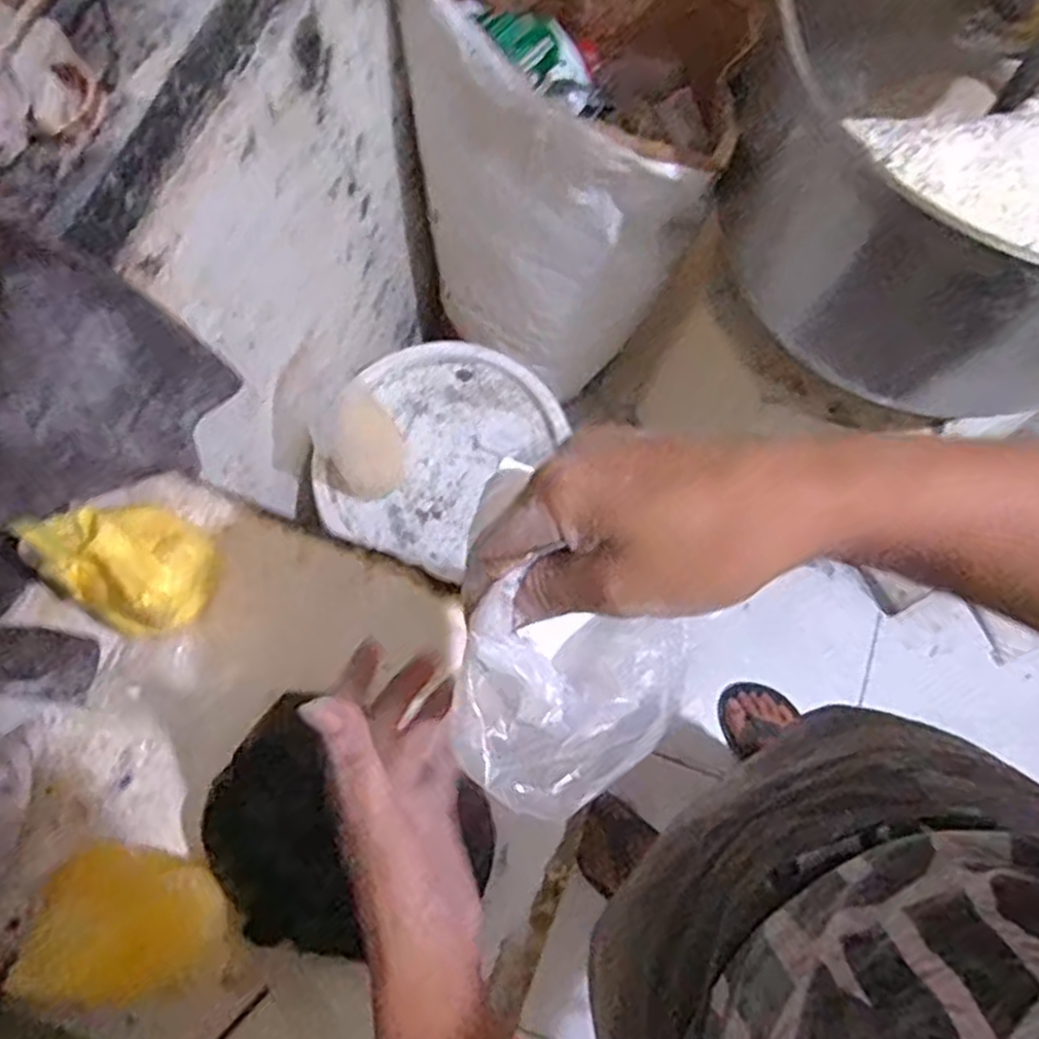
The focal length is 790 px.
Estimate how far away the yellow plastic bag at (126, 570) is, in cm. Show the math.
Opposite edges: (21, 521), (191, 624)
Actual size ≈ 12.6 cm
Size in pixels = √((191 - 21)² + (624 - 521)²) = 199 px
Depth = focal length · actual size / size in pixels = 790 · 12.6 / 199 = 50.0 cm
